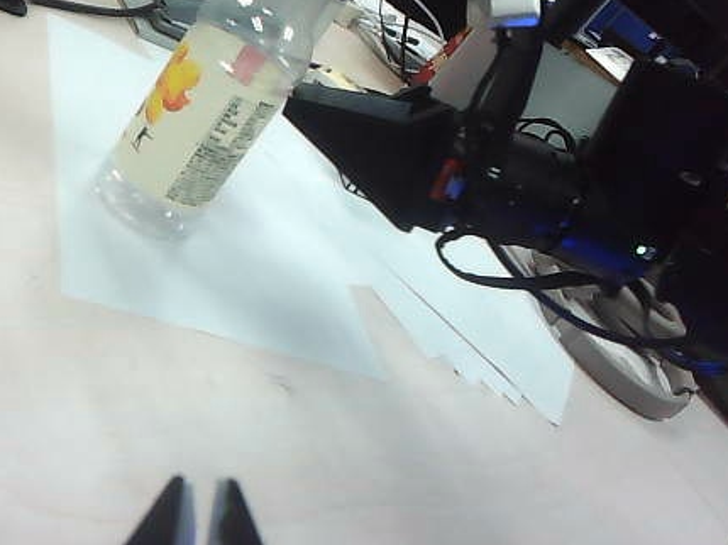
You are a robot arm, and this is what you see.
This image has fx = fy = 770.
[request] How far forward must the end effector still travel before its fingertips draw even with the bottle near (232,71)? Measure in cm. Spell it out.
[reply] thirty centimetres
